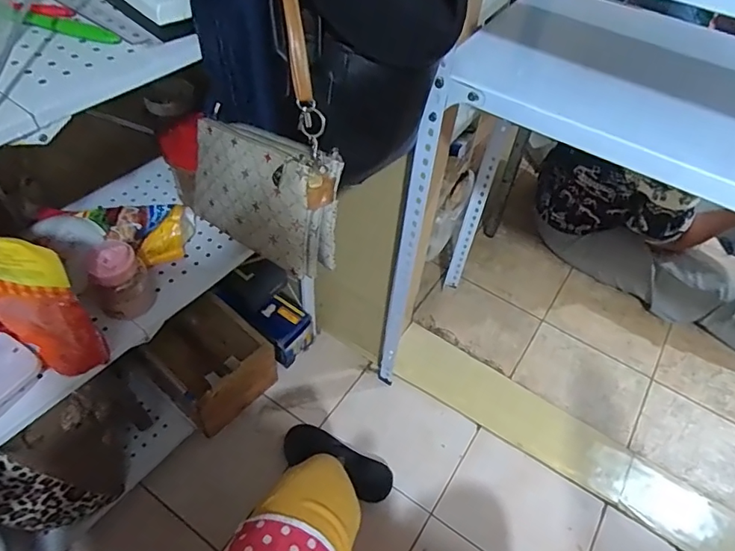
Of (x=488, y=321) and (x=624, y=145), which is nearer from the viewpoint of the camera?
(x=624, y=145)

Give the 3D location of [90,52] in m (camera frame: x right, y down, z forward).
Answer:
(-0.291, -0.234, 0.531)

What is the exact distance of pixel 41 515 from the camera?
80.9 cm

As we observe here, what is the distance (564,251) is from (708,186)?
3.093 feet

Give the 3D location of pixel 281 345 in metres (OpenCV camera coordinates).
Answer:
(-0.178, 0.146, 1.054)

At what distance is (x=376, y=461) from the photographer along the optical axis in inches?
43.23

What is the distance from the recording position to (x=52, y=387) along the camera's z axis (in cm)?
68.7

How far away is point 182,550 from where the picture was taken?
1059 mm

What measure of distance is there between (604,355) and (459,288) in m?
0.417

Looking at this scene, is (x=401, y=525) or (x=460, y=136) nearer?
(x=401, y=525)

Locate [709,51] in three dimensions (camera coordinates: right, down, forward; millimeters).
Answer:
(551, -361, 814)

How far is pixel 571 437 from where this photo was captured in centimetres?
116.2

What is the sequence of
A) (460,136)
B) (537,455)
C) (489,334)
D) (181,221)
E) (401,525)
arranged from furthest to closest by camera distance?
(489,334)
(460,136)
(537,455)
(401,525)
(181,221)

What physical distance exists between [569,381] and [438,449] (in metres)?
0.391

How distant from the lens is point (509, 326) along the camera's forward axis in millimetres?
1391

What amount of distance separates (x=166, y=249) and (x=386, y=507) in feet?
2.199

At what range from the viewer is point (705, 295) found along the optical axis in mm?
1311

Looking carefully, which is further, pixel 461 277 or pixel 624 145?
pixel 461 277

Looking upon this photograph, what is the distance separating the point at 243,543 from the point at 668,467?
1.049 metres

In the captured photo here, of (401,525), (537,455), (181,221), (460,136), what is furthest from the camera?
(460,136)

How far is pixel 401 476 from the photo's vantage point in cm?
110.1

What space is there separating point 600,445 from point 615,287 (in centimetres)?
50.2

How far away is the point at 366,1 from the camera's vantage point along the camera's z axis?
1.590 ft
